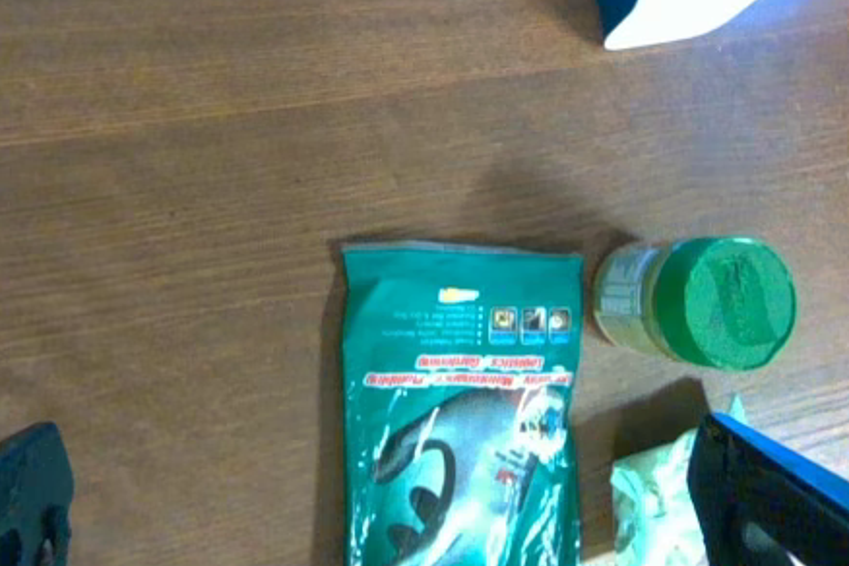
Input: Can the hand, opened 14 cm, get around the green-lidded jar? Return a boolean.
Output: True
